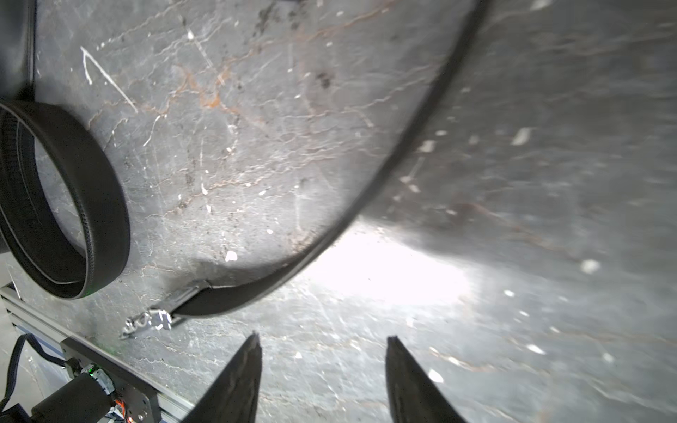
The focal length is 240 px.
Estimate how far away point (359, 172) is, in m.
0.133
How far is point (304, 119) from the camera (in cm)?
13.7
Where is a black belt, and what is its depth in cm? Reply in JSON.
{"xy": [71, 275], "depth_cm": 25.9}
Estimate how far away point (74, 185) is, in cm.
18.7
